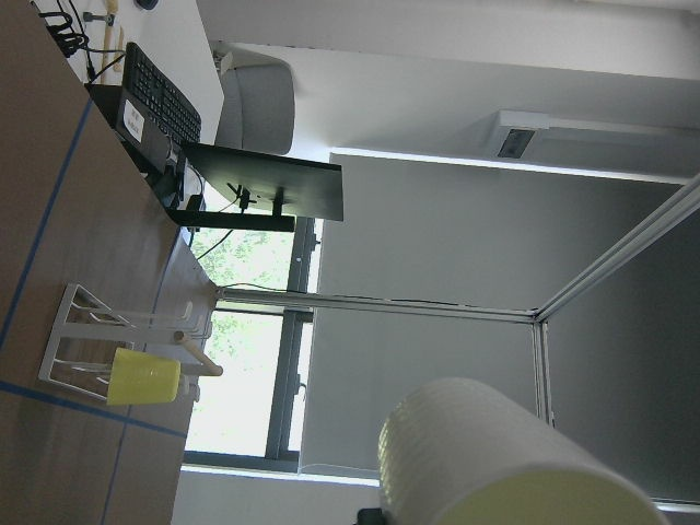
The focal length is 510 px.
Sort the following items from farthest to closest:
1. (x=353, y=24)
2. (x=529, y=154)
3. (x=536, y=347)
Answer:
(x=529, y=154), (x=353, y=24), (x=536, y=347)

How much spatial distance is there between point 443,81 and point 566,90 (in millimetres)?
580

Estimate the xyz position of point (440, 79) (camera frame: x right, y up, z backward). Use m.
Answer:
(0.418, 0.869, -2.374)

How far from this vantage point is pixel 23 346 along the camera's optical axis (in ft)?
2.004

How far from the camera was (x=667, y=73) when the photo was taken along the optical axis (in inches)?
89.19

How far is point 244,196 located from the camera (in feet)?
4.118

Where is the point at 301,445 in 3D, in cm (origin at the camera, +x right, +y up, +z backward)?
(-24.0, -87.9, -248.1)

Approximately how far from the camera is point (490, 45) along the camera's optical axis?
226.8 cm

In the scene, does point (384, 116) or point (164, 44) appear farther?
point (384, 116)

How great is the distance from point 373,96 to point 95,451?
6.967 feet

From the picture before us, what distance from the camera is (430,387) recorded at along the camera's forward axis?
0.229 meters

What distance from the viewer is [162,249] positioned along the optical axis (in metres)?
1.022

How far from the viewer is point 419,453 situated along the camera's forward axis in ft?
0.602

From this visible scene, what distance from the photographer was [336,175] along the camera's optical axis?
3.353 feet

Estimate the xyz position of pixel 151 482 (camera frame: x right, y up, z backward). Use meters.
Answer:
(-0.418, -0.457, -1.066)

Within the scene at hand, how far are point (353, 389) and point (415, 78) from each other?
1.542m

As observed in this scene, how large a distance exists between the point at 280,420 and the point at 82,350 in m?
2.051

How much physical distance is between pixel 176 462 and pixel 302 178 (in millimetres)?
742

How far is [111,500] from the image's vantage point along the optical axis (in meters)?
0.881

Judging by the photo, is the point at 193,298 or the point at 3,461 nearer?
the point at 3,461

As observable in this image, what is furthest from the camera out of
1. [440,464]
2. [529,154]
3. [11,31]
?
[529,154]

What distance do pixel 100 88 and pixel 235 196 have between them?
449mm
